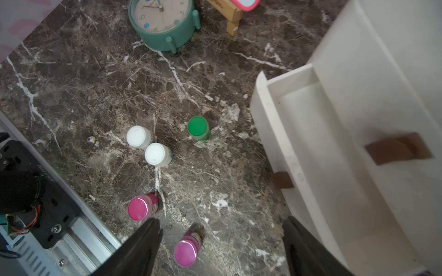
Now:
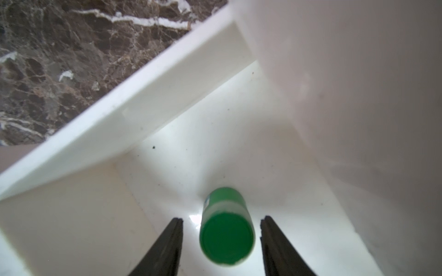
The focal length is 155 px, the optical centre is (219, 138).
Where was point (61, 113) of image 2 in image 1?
[214, 87]
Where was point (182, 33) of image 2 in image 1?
[275, 69]
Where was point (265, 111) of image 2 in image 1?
[308, 106]
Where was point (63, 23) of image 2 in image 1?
[227, 55]
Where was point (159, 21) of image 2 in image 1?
[266, 62]
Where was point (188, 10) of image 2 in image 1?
[280, 61]
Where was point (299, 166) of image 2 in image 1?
[322, 134]
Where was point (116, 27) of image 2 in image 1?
[248, 61]
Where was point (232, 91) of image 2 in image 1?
[294, 94]
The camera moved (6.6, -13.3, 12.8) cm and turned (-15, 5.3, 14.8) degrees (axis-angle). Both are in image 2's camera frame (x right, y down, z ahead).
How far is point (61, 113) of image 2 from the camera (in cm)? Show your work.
Same point in image 1: (214, 87)
Lens distortion: small
Corrected for the turn = (214, 87) rotated by (15, -5.3, -14.8) degrees = (177, 42)
Disparity in x = 177 - 61 = 116 px
Pixels from centre = 177 - 219 = -42 px
Depth = (focal length · move right - pixels from centre · move ahead) / disparity = (155 · 6.6 - (-42) · 12.8) / 116 = (1023 - (-537.6)) / 116 = 1560.6 / 116 = 13.5 cm
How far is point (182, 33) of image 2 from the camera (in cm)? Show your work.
Same point in image 1: (275, 69)
Lens distortion: small, but non-square pixels can throw off triangulation
Estimated depth ≈ 12.5 cm
